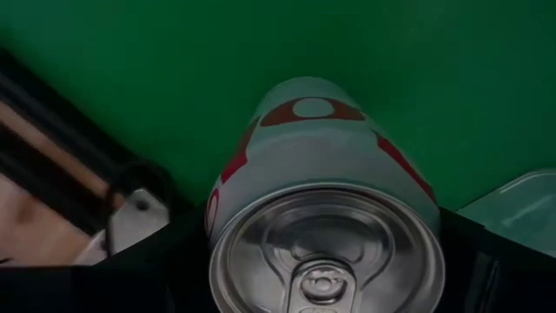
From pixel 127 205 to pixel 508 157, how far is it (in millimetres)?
255

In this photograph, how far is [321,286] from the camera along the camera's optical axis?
0.239ft

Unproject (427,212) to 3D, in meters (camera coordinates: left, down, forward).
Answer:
(-0.038, 0.014, 0.072)

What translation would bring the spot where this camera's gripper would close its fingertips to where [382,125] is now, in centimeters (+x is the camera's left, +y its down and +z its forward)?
(-5.5, -4.0, 6.8)

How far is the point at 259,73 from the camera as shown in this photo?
172mm

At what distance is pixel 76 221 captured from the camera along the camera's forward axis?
207 mm

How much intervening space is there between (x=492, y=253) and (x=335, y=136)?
0.04m

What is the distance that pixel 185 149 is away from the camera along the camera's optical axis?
0.20 meters

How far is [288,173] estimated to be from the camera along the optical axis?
0.229 ft

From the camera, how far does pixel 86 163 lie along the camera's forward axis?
185 mm

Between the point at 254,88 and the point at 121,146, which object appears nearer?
the point at 254,88

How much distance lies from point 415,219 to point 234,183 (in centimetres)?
4.7

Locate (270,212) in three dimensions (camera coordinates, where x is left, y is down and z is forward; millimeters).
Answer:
(2, 13, 70)

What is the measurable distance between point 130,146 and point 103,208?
5.0 centimetres

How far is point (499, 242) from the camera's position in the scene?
67 millimetres

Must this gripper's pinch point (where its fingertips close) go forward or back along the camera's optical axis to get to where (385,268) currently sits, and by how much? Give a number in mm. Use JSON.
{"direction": "back", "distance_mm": 34}

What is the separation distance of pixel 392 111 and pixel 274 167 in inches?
5.02

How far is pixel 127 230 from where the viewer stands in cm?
20.2

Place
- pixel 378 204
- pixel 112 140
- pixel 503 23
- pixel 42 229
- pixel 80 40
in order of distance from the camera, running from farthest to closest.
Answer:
pixel 42 229 > pixel 112 140 > pixel 80 40 > pixel 503 23 > pixel 378 204

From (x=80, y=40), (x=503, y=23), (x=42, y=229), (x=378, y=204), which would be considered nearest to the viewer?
(x=378, y=204)

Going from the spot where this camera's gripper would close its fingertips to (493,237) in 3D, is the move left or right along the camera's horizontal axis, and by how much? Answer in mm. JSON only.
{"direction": "right", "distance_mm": 43}

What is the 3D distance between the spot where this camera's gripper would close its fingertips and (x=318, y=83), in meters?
0.08

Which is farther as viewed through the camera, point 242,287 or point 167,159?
point 167,159

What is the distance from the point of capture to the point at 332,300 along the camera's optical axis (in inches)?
2.95

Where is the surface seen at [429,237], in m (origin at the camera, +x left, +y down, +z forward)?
(-0.038, 0.020, 0.070)

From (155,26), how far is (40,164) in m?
0.13
